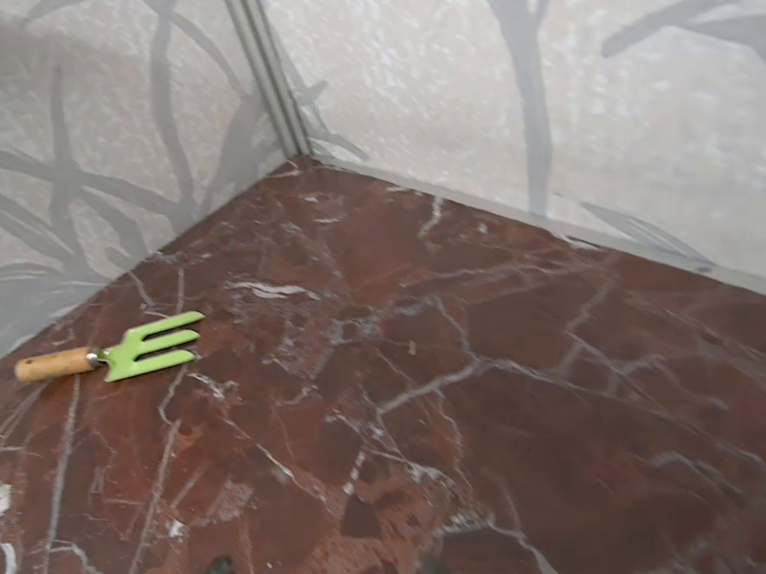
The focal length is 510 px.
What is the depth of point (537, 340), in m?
0.348
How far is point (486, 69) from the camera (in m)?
0.433
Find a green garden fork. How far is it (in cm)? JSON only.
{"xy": [130, 358], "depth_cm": 48.7}
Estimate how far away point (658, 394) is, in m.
0.292
